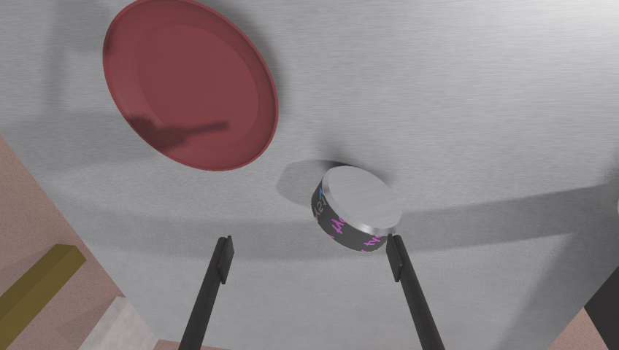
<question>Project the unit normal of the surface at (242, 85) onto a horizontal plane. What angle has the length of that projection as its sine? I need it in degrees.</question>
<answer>0</answer>
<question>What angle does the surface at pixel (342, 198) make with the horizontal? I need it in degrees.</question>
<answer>90</answer>
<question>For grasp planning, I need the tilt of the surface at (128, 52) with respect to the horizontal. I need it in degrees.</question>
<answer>25</answer>
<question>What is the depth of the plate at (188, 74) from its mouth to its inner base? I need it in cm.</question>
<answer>1.4</answer>
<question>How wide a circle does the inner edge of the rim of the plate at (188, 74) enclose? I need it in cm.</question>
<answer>16.1</answer>
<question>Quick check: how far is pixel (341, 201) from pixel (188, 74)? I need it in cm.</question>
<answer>18.2</answer>
